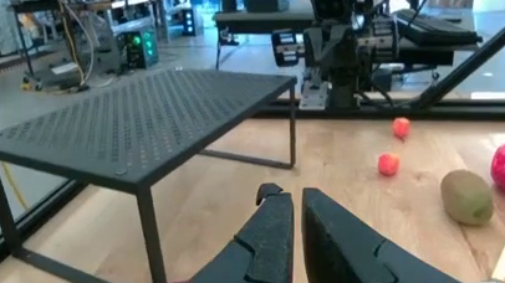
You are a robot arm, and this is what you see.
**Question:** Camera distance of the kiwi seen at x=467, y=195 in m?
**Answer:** about 0.439 m

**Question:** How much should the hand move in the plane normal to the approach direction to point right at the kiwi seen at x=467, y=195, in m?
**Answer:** 0.220 m to the right; 0.160 m down

